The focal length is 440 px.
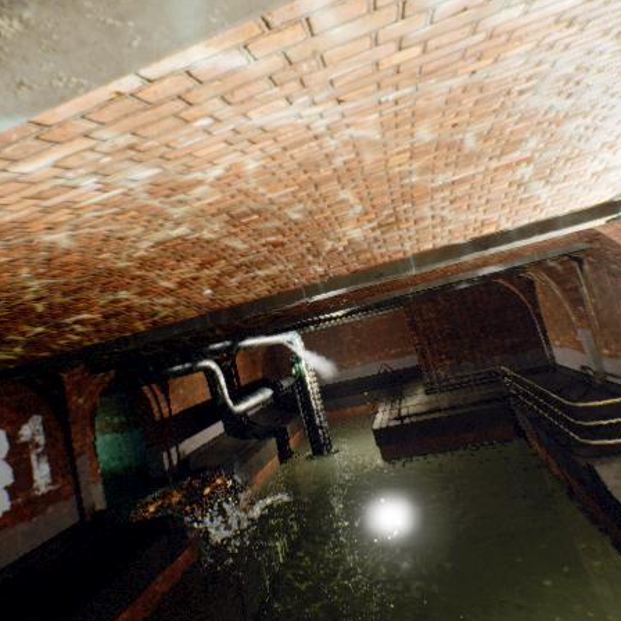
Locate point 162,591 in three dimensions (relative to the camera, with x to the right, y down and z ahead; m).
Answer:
(-3.54, 6.64, 10.77)

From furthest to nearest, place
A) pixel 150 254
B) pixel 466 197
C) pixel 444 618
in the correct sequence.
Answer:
pixel 444 618, pixel 466 197, pixel 150 254

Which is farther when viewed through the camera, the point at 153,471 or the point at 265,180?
the point at 153,471

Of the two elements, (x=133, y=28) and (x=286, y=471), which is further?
(x=286, y=471)

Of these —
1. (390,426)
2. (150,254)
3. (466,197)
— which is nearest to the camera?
(150,254)

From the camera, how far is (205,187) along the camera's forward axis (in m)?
2.36

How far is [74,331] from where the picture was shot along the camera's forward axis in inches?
203

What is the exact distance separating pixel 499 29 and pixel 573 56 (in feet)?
2.56

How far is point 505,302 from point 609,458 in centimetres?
1030

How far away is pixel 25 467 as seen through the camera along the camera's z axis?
10361 mm

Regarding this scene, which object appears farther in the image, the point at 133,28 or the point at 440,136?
the point at 440,136

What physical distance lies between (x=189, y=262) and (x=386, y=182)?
185 cm

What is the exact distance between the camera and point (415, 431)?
17156mm

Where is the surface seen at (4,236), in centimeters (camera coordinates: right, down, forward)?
(-157, -38, 216)

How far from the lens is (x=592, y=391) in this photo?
45.8ft

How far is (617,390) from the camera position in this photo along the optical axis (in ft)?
41.9

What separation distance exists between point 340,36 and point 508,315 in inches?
758

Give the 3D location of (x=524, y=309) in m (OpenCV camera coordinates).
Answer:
(8.58, -0.09, 18.53)

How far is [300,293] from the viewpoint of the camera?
204 inches

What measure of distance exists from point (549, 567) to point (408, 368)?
15.1m

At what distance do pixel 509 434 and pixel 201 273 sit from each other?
50.7 feet

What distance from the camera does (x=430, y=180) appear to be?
3.33 metres

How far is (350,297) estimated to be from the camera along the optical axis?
31.9 feet
